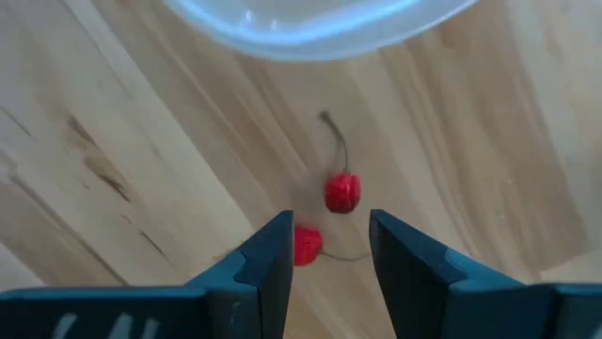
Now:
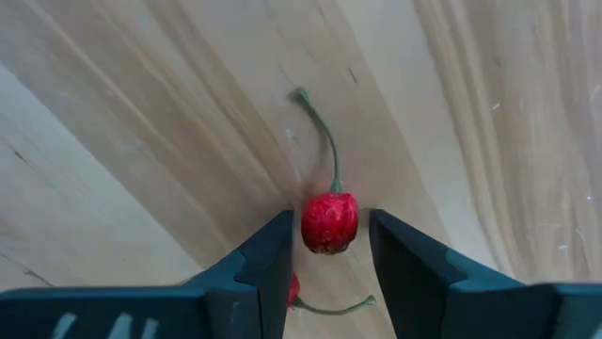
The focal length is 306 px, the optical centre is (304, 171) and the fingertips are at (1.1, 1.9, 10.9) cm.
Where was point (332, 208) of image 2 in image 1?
[344, 183]
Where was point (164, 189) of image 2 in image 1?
[236, 172]
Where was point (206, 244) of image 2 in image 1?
[260, 209]
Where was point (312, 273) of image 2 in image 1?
[331, 229]
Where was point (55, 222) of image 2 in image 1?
[167, 197]
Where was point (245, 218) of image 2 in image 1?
[287, 192]
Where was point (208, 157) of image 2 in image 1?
[267, 152]
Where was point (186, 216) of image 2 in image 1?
[249, 190]
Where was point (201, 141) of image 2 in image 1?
[264, 142]
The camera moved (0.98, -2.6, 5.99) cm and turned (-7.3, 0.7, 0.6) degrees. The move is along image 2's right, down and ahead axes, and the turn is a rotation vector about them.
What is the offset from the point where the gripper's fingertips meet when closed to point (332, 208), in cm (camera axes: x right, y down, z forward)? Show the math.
Same point in image 1: (344, 183)
Lens distortion: small
Without the rotation = (344, 183) rotated by (7.3, -0.7, -0.6) degrees = (340, 144)
Disparity in y = 144 − 208 = -64 px
Pixels from centre = 144 − 171 = -27 px
Depth = (focal length × move down − pixels from centre × move ahead) / disparity = (306 × (-2.6) − (-27) × 5.99) / (-64) = (-795.6 − (-161.73)) / (-64) = -633.87 / (-64) = 9.9 cm
Right of the camera = (x − centre x) × depth / focal length = (332 − 304) × 9.9 / 306 = 0.9 cm
Down from the camera = (y − centre y) × depth / focal length = (208 − 171) × 9.9 / 306 = 1.2 cm
Offset = (right, down, depth) − fingertips = (0.9, 1.2, 9.9) − (1.1, 1.9, 10.9) = (-0.2, -0.7, -1.0) cm
Between the fingers? yes
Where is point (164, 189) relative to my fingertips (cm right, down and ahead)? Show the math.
Same point in image 1: (236, 172)
Lens distortion: small
Without the rotation = (236, 172) rotated by (7.3, -0.7, -0.6) degrees = (231, 134)
Disparity in x = 231 − 164 = 67 px
Pixels from centre = 231 − 304 = -73 px
Depth = (focal length × move right − pixels from centre × move ahead) / disparity = (306 × 0.98 − (-73) × 5.99) / 67 = (299.88 − (-437.27)) / 67 = 737.15 / 67 = 11.0 cm
Right of the camera = (x − centre x) × depth / focal length = (164 − 304) × 11.0 / 306 = -5.0 cm
Down from the camera = (y − centre y) × depth / focal length = (189 − 171) × 11.0 / 306 = 0.6 cm
Offset = (right, down, depth) − fingertips = (-5.0, 0.6, 11.0) − (1.1, 1.9, 10.9) = (-6.1, -1.3, 0.1) cm
Between the fingers? no
